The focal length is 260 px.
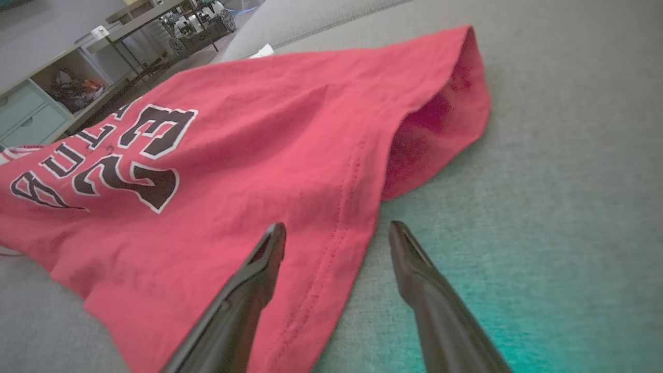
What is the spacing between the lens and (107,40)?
154.8 cm

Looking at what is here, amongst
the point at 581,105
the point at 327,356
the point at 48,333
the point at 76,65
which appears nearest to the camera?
the point at 327,356

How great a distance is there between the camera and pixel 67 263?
0.555ft

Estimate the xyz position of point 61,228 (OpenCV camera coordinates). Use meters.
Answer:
(-0.203, 0.032, 0.185)

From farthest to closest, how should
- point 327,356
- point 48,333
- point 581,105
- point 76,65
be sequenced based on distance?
point 76,65, point 48,333, point 581,105, point 327,356

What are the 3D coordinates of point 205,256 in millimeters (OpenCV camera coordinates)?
(-69, 39, 142)

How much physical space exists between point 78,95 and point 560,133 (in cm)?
268.5

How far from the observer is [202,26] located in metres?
2.197

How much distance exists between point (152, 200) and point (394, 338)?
166 millimetres

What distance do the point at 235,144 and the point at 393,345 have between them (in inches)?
5.03

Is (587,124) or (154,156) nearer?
(587,124)

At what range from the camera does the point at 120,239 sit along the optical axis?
16.6 cm

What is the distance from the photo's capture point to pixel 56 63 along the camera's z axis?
173.0 cm

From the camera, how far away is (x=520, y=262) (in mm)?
92

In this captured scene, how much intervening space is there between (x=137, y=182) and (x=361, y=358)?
6.50 inches

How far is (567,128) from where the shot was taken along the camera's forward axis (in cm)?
11.6

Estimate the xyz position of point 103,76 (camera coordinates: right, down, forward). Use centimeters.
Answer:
(-171.9, -82.0, 187.4)

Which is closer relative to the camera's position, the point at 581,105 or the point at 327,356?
the point at 327,356

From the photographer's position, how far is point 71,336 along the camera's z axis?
0.144m

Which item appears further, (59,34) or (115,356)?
(59,34)

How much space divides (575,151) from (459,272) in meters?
0.076

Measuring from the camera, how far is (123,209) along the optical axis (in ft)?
0.573
